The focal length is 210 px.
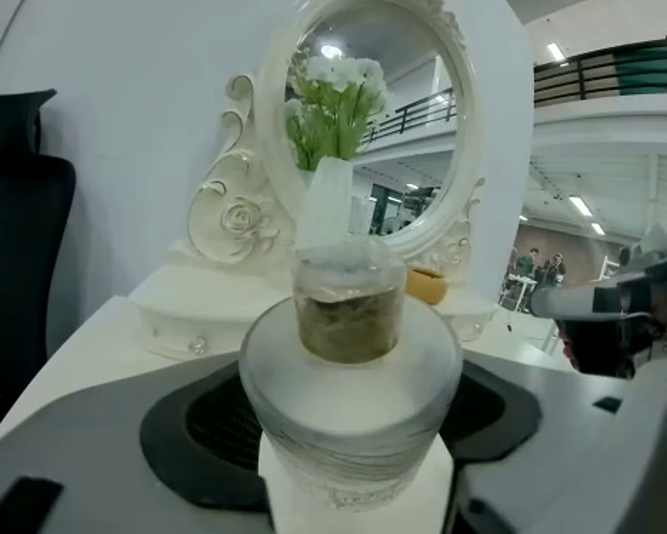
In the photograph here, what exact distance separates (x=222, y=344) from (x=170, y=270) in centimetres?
14.8

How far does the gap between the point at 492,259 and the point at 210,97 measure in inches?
34.12

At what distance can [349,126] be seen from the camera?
9.88 inches

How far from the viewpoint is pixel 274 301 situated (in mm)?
300

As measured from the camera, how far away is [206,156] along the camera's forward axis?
0.934 ft

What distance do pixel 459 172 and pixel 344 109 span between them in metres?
0.382

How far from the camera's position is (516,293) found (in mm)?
4053

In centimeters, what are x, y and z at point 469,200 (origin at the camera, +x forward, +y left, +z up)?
(47.5, -34.9, 16.6)

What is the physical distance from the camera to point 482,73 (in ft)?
1.254

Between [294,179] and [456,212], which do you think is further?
[456,212]

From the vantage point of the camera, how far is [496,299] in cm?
73.4

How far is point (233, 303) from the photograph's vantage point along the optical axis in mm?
269

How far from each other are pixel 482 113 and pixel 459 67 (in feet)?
0.442

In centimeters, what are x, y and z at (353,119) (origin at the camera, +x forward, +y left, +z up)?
(25.1, -2.5, 20.1)

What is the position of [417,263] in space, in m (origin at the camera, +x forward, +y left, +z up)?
(0.484, -0.198, 0.006)

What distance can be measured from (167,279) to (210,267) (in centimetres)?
7.3

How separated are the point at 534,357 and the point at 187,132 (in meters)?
0.888

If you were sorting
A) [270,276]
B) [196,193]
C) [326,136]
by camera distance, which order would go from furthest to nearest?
[270,276], [196,193], [326,136]

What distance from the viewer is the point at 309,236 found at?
0.285 metres

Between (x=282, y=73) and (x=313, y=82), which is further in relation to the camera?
(x=282, y=73)

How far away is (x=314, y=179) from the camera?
0.906 feet

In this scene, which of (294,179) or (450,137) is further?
(450,137)

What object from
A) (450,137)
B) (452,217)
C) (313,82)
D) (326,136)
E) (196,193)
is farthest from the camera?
(450,137)
